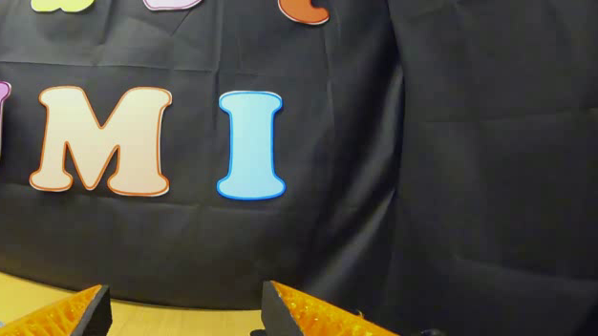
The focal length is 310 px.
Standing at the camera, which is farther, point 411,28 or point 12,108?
point 411,28

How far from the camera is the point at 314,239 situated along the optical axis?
0.861 m

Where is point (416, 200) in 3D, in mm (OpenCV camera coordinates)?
(368, 112, 891)

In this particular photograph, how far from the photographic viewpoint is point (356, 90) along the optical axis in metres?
0.912

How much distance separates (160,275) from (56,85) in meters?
0.657

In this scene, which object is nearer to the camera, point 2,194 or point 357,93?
point 2,194

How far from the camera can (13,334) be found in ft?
0.202

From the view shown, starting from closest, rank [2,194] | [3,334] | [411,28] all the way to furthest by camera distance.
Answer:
[3,334] < [2,194] < [411,28]

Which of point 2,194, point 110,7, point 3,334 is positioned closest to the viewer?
point 3,334

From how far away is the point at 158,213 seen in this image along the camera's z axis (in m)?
0.699

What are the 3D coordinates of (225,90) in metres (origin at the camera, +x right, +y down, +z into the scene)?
(-0.189, -0.238, 0.787)

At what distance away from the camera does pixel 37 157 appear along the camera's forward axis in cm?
57.7

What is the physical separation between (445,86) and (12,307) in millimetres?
1332

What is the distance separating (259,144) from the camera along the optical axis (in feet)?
2.632

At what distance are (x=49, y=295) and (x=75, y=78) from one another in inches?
27.21

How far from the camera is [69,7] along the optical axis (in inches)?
24.79

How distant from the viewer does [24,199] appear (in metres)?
0.559

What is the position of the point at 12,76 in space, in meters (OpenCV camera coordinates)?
(-0.775, -0.299, 0.546)

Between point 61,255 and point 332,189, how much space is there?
30.52 inches

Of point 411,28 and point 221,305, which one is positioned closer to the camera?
point 221,305

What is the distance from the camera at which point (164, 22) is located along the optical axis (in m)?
0.741

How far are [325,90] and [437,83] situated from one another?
0.363 m

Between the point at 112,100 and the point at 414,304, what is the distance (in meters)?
1.089
